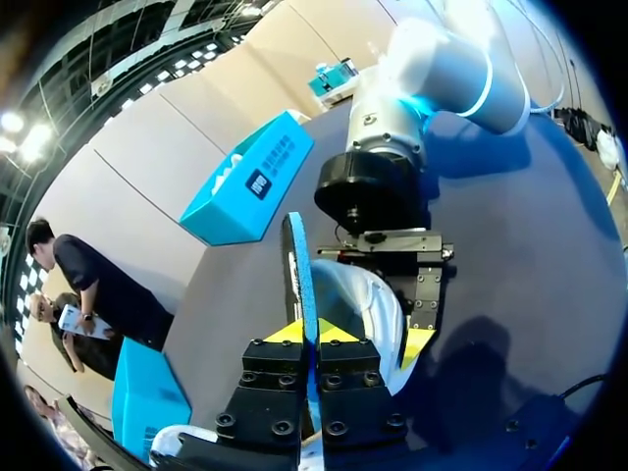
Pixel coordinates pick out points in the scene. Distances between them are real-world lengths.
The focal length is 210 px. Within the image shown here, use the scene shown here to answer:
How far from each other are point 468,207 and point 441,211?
0.037 meters

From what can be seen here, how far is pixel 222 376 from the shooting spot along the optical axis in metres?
0.274

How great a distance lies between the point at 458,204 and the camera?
206 millimetres

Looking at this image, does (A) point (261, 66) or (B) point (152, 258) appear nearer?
(B) point (152, 258)

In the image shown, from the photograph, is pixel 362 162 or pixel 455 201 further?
pixel 455 201

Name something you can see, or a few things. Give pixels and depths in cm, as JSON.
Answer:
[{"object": "blue insole", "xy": [300, 264], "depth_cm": 10.8}]

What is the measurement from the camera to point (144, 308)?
0.695 meters

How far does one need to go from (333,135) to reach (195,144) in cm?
151.0

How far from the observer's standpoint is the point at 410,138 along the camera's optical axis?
17.3cm

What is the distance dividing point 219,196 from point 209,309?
0.837 feet

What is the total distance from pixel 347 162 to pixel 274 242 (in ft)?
0.963

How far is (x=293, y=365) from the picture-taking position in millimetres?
74

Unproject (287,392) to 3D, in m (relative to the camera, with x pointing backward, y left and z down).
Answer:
(-0.062, 0.009, 0.057)

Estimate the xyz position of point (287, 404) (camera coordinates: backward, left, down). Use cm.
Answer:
(-5.5, 0.9, 5.7)

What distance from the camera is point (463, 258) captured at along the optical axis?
0.564 ft

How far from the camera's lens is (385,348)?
113mm

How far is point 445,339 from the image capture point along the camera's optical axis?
0.469 ft
